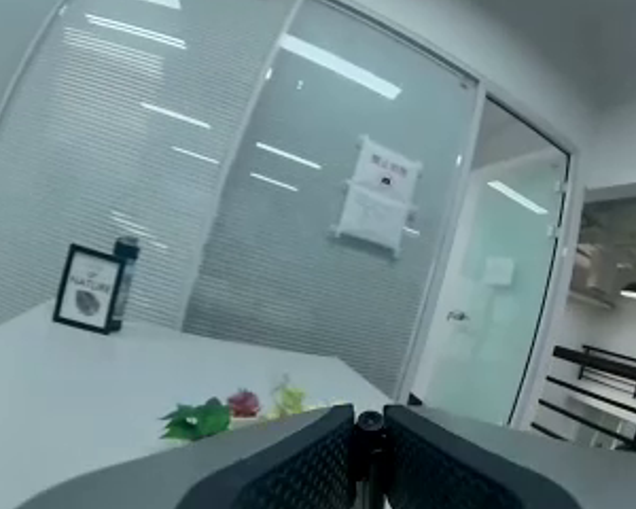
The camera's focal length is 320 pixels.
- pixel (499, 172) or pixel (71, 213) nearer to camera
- When pixel (499, 172) and pixel (71, 213) are compared by distance to the camera, the closer is pixel (71, 213).
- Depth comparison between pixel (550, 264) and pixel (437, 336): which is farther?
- In terms of distance to the camera, between pixel (550, 264) and pixel (437, 336) the larger belongs to pixel (437, 336).
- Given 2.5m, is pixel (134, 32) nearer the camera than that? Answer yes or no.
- yes
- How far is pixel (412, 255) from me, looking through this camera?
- In this image, the depth of pixel (412, 255) is roughly 1.52m.
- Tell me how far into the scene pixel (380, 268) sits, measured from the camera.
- From the lens, pixel (380, 268) is about 1.49m away.
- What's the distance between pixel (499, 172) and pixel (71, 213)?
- The direct distance between pixel (499, 172) and pixel (71, 213) works out to 2.47m.
